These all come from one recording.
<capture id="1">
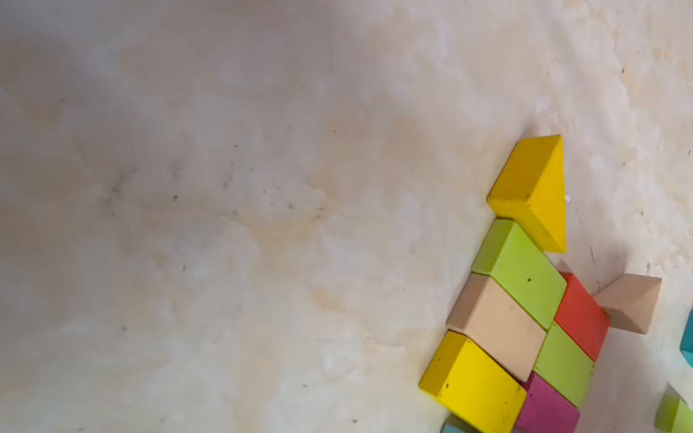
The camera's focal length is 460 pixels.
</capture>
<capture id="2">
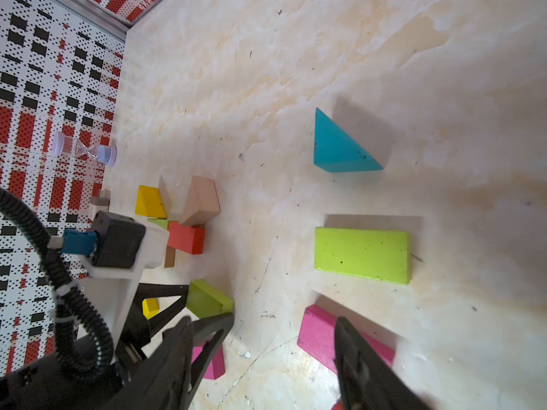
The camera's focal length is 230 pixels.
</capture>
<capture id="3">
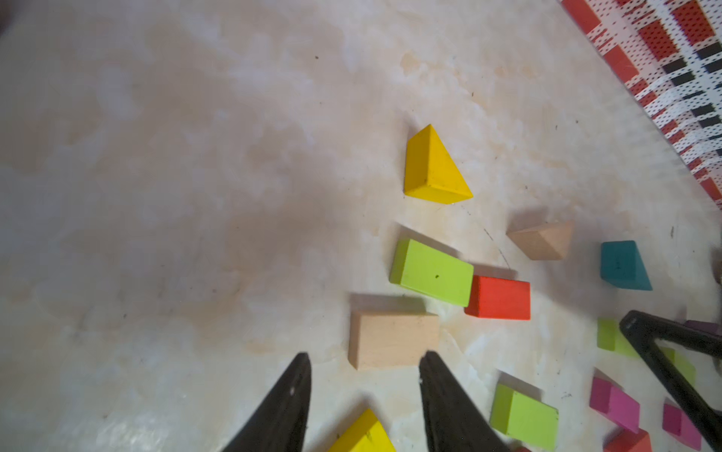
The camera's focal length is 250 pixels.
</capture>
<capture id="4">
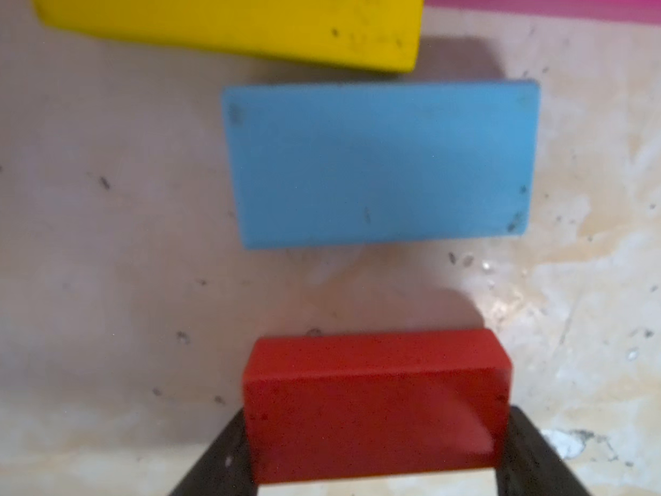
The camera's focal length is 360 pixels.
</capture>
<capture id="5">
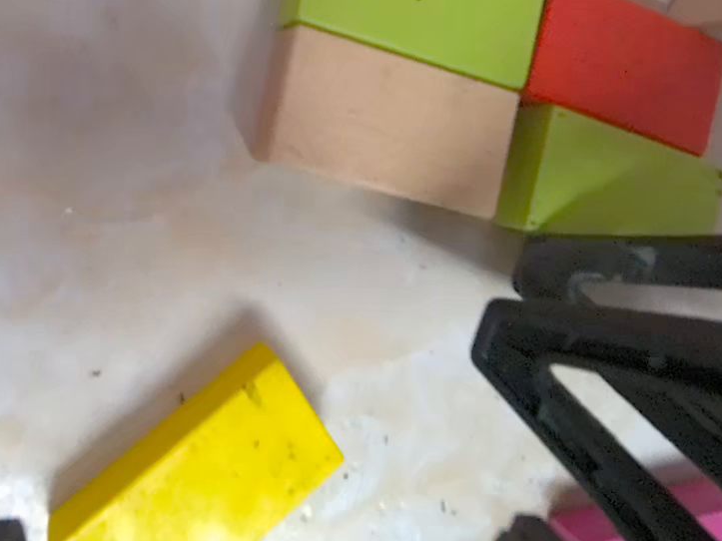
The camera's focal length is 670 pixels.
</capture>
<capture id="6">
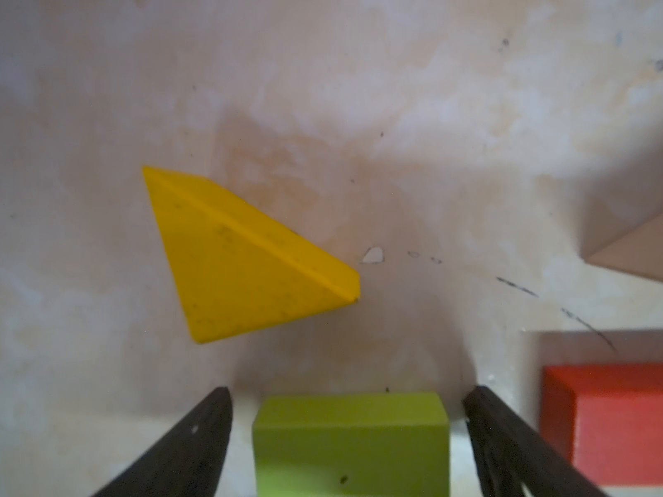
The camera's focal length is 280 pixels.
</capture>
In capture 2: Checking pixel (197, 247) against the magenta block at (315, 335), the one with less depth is the magenta block at (315, 335).
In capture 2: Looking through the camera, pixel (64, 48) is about 489 millimetres away.
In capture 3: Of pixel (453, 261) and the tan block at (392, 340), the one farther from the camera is pixel (453, 261).
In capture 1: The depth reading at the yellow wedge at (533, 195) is 207 millimetres.
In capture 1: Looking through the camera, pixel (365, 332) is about 199 millimetres away.
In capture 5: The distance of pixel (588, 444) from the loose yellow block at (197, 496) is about 80 millimetres.
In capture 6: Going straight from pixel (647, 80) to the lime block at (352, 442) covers 135 millimetres.
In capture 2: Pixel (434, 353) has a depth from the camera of 144 millimetres.
